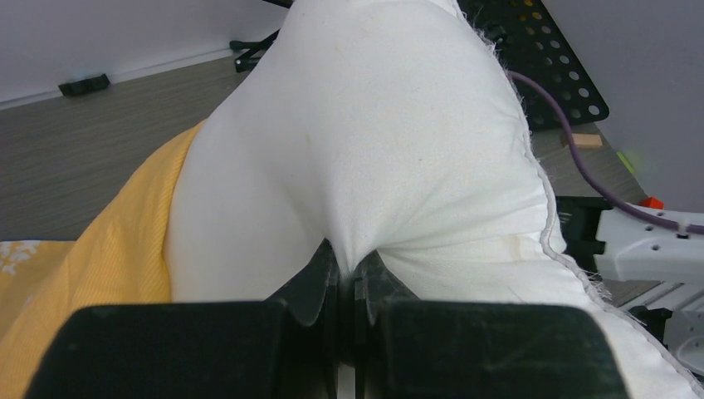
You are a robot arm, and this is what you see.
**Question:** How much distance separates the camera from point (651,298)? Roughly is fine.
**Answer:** 62 cm.

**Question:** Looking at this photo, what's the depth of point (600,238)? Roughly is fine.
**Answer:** 33 cm.

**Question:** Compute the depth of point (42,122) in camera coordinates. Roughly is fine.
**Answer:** 59 cm.

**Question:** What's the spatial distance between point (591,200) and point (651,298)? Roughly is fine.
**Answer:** 42 cm.

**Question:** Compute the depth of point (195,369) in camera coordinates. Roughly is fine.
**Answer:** 3 cm.

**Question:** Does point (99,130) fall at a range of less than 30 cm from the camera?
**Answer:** No.

